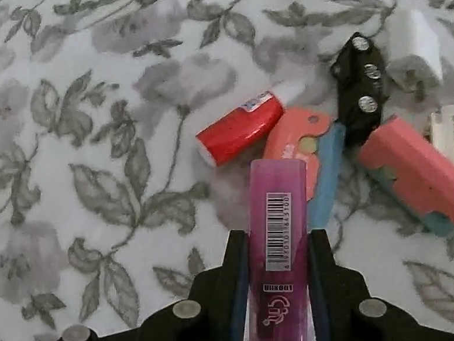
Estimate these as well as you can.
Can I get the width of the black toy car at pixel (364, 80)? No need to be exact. 3 cm
